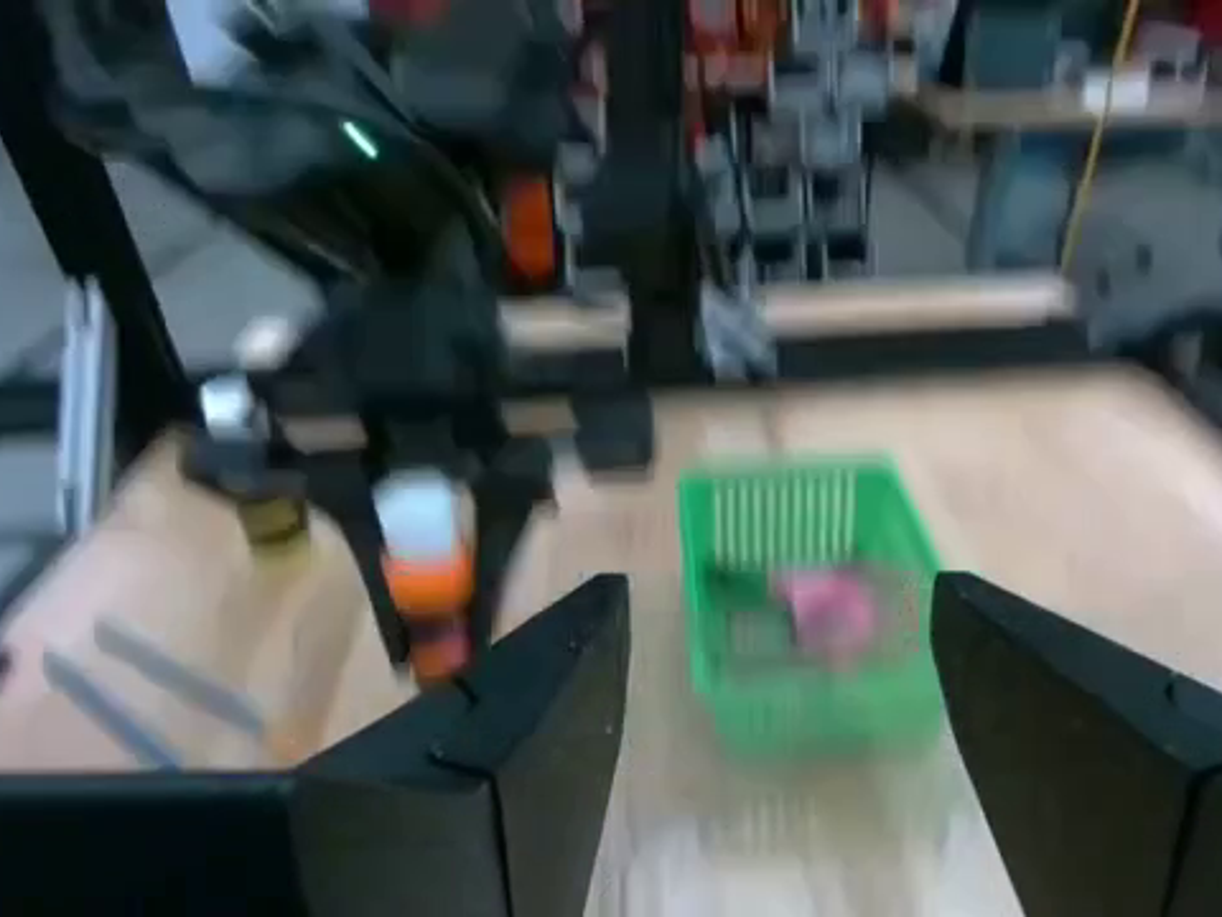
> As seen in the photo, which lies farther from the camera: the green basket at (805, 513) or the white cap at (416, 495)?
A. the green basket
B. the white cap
A.
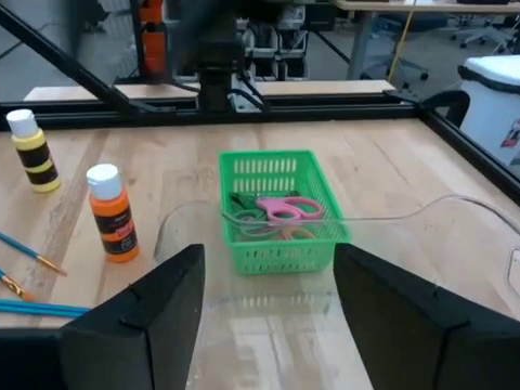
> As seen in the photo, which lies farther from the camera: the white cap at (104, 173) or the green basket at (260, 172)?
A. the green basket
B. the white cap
A.
